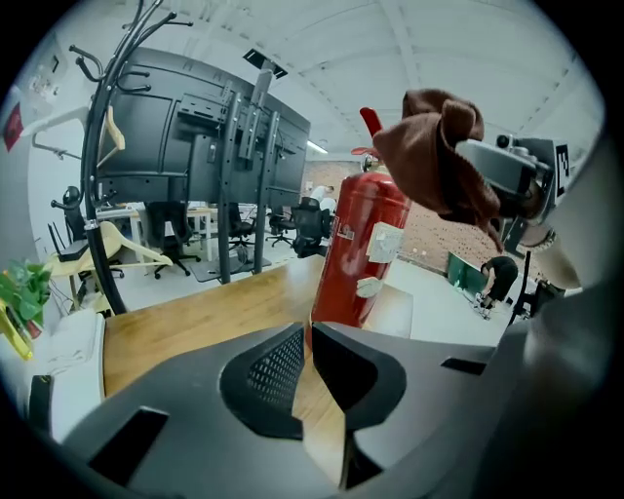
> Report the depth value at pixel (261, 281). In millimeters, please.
557
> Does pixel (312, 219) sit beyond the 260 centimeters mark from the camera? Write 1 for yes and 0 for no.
0
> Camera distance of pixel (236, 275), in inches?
31.4
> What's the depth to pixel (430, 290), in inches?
85.0
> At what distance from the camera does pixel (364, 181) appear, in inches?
7.8
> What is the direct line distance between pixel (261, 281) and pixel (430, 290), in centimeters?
298.9
